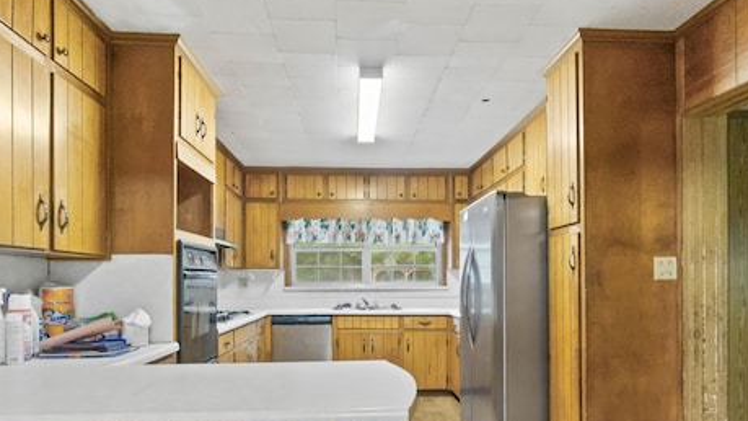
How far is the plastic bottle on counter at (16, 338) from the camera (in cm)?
199.7
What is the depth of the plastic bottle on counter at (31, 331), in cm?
208.5
